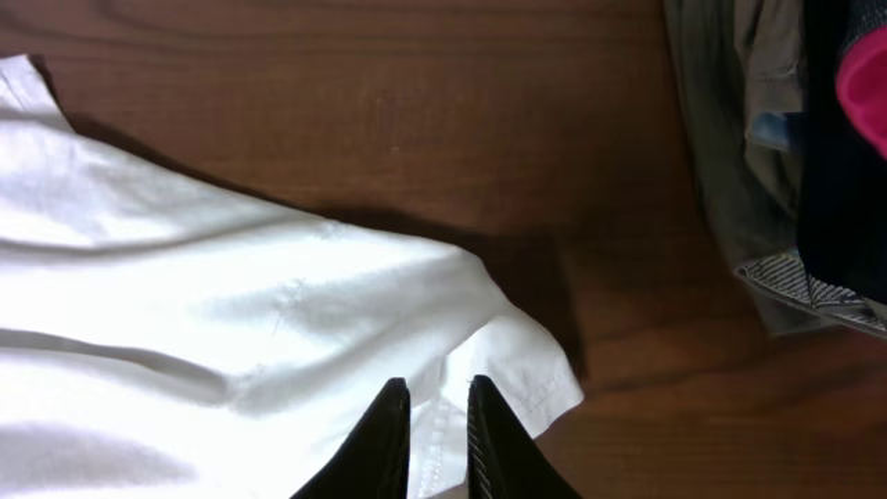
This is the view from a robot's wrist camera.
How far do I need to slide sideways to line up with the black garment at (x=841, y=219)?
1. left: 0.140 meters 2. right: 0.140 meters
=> 2. right: 0.140 meters
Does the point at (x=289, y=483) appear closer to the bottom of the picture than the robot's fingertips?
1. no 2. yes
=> 2. yes
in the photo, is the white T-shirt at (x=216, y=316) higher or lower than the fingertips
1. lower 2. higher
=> 2. higher
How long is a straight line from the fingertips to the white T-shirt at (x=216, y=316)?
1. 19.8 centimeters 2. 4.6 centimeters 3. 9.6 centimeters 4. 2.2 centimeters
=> 1. 19.8 centimeters
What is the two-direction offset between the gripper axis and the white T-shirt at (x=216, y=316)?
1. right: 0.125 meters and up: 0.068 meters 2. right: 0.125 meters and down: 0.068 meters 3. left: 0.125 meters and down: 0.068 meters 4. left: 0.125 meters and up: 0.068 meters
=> 3. left: 0.125 meters and down: 0.068 meters
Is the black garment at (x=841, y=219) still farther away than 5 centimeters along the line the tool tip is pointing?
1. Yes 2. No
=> 1. Yes
